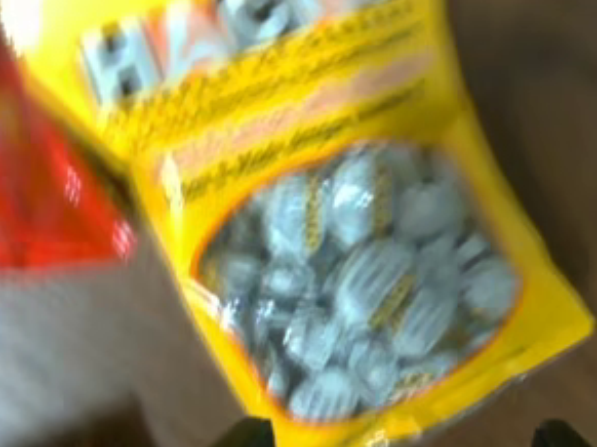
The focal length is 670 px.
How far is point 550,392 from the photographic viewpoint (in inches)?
9.02

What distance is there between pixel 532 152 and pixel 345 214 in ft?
0.252

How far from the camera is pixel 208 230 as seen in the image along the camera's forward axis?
0.600ft

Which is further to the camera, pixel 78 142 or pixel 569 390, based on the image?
pixel 569 390

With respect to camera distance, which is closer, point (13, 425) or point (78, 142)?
point (78, 142)

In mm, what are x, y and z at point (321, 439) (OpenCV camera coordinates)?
(7, 63, 194)

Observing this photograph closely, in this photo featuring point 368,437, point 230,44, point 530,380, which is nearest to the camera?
point 230,44

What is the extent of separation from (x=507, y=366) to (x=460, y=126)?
0.074 metres

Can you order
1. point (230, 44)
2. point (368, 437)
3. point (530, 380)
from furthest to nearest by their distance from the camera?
point (530, 380), point (368, 437), point (230, 44)

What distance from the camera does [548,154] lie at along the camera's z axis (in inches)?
8.64

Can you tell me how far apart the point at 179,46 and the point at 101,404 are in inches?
4.26

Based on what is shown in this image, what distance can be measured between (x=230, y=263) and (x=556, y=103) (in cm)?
12.3

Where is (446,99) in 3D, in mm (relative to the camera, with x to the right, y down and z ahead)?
(44, -37, 192)

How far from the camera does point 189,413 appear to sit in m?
0.212

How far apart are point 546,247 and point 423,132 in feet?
0.225

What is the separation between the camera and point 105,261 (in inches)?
8.02

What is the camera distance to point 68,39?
174 mm

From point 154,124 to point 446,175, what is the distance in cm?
8.1

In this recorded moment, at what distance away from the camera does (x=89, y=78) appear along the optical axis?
175 millimetres

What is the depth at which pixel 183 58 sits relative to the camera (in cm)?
17.5

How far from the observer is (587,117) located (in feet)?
0.722

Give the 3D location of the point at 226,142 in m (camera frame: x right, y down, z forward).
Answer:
(-0.018, -0.021, 0.178)
